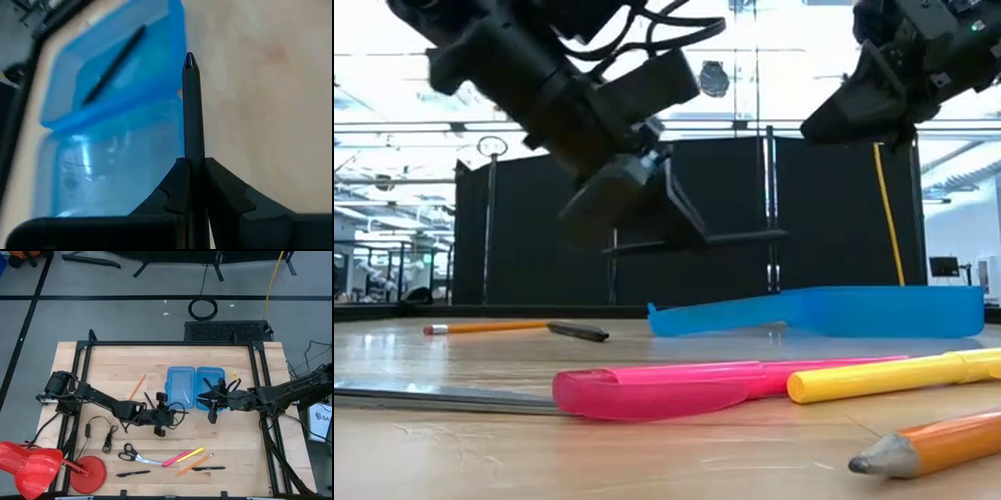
**Estimate the distance that separates the point at 136,165 and the point at 65,94. [millimetres]**
It comes to 180 millimeters.

**Estimate the distance that separates the point at 263,94 and the point at 269,117. [millimetres]**
It comes to 20 millimeters.

**Estimate the distance that separates the point at 289,58 and the point at 233,186. [millimetres]**
It comes to 138 millimeters.

**What's the camera's distance to the point at 269,117? [millimetres]**
Its depth is about 161 millimeters.

**What depth does the camera see the point at 263,94 at? [millimetres]**
About 170 millimeters.

**Is the point at 136,165 nearer than 460 millimeters to the camera or not? Write 1 for yes and 0 for no.**
1

**Which is at less depth: the point at 65,94 or the point at 233,186?**
The point at 233,186 is closer to the camera.

**Which is at less depth: the point at 286,168 or the point at 289,58?**
I'd say the point at 286,168.

